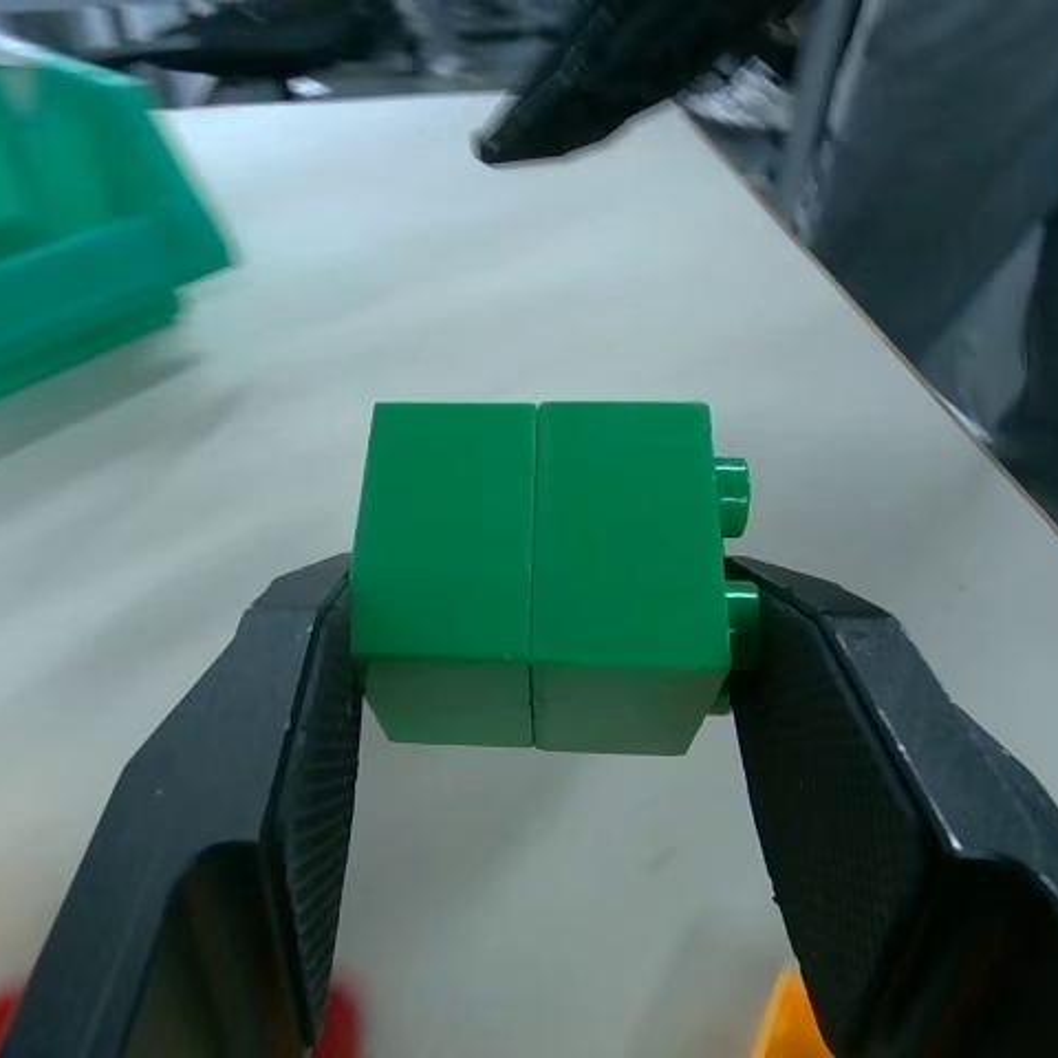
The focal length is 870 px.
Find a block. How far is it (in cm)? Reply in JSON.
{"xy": [441, 567], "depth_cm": 9.2}
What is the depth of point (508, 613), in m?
0.09
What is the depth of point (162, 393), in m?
0.29
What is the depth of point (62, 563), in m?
0.23
